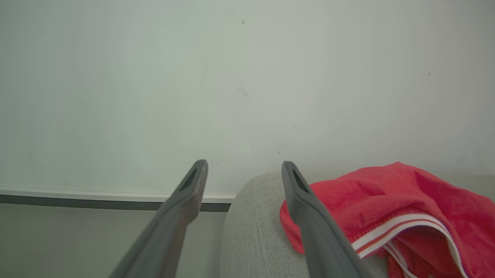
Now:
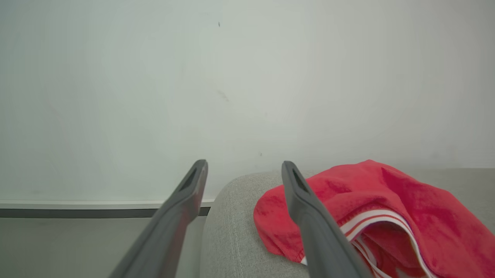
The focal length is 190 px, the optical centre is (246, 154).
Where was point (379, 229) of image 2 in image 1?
[414, 234]
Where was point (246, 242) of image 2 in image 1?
[271, 240]
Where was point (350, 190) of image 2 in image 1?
[384, 192]
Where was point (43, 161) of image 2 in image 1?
[72, 153]
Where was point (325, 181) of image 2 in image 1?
[356, 183]
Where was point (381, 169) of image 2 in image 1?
[414, 172]
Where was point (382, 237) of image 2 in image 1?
[417, 242]
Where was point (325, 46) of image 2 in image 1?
[350, 44]
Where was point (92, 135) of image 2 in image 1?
[118, 130]
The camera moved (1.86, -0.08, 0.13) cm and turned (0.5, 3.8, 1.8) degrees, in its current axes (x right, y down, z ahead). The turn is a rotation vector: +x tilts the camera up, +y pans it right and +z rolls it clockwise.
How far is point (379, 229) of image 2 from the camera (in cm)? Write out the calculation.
Same point in image 1: (414, 234)
Lens distortion: too large to triangulate
Depth by eye ~ 16.6 cm
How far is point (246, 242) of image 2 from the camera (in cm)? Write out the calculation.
Same point in image 1: (271, 240)
Lens distortion: small
Corrected for the turn = (271, 240) rotated by (-0.5, -3.8, -1.8) degrees = (261, 241)
Parallax in x = 261 - 246 = 15 px
Pixels from centre = 261 - 246 = 15 px
Depth = (focal length * move right - pixels from centre * move ahead) / parallax = (190 * 1.86 - 15 * 0.13) / 15 = (353.4 - 1.95) / 15 = 351.45 / 15 = 23.4 cm
